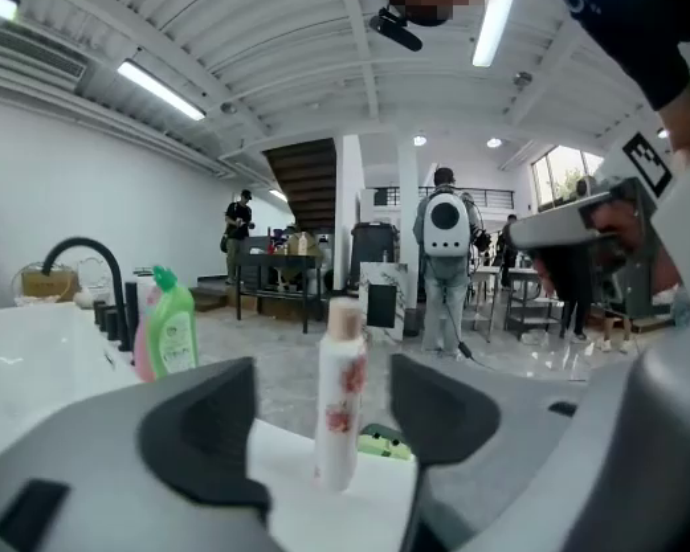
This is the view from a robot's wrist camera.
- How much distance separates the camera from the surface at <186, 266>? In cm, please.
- I'd estimate 304.8 centimetres.
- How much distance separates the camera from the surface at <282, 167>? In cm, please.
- I'd estimate 335.3 centimetres.
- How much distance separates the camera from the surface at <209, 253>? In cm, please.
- I'd estimate 361.5 centimetres.
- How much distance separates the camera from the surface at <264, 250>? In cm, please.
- I'd estimate 276.7 centimetres.
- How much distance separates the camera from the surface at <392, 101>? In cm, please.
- I'd estimate 208.2 centimetres.
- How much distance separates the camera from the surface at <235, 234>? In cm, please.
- I'd estimate 312.0 centimetres.
